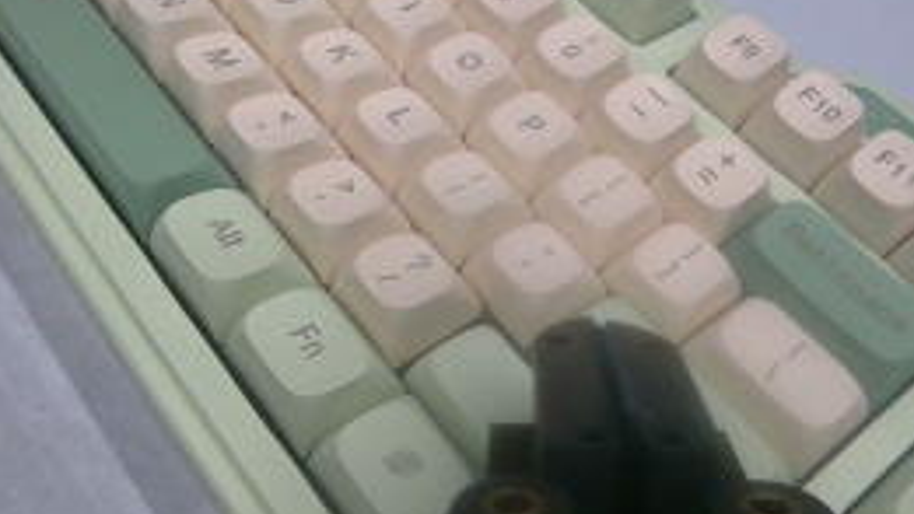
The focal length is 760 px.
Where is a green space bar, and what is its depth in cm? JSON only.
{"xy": [141, 148], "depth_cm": 12.1}
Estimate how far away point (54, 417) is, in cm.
12.4
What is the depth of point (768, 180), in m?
0.13
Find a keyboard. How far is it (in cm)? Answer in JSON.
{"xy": [362, 155], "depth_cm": 13.1}
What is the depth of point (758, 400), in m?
0.11
